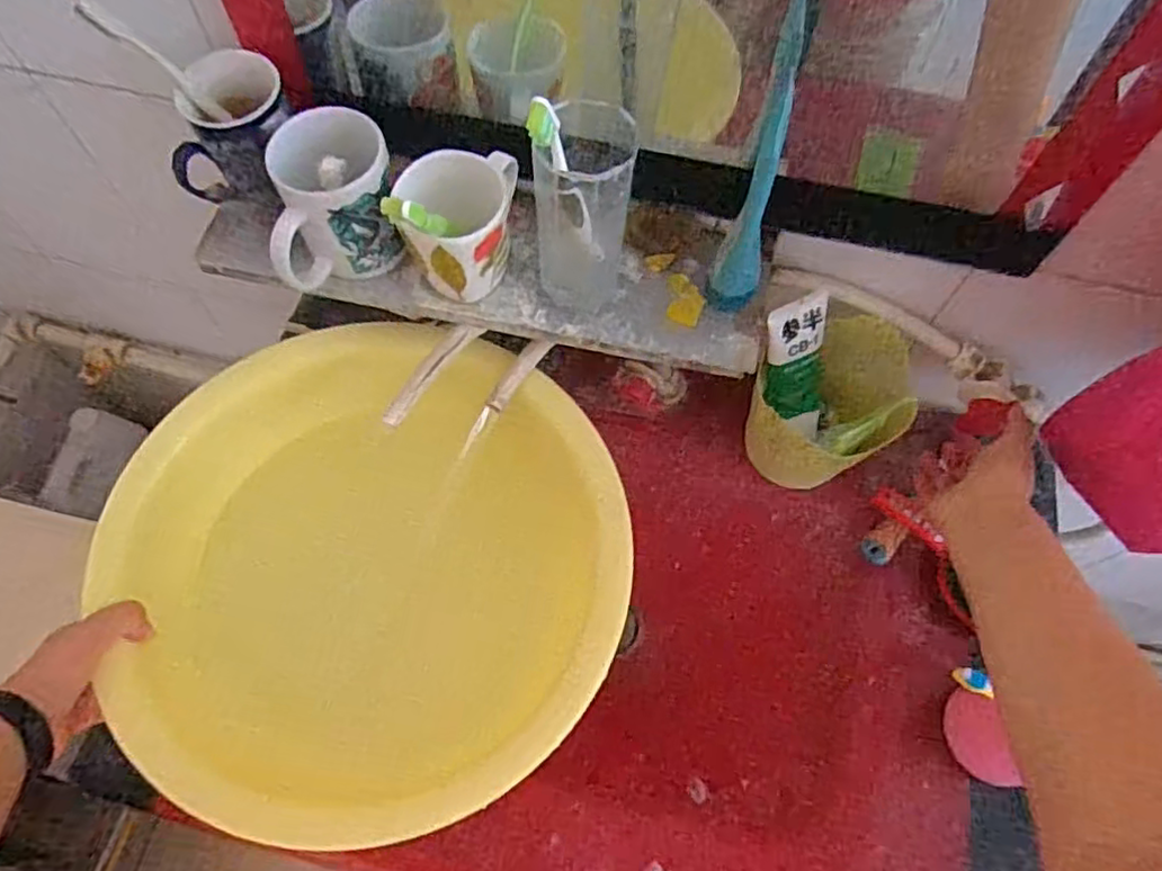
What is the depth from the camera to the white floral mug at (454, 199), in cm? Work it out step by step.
Edge pixels: (454, 149), (454, 301)
True size across the view: about 11.0 cm
Size in pixels = 301 - 149 = 152 px
Focal length: about 720 px
Depth = focal length * true size / size in pixels = 720 * 11.0 / 152 = 52.1 cm
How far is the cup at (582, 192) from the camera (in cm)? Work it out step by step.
Edge pixels: (587, 99), (587, 314)
True size across the view: about 14.7 cm
Size in pixels = 314 - 99 = 215 px
Depth = focal length * true size / size in pixels = 720 * 14.7 / 215 = 49.2 cm
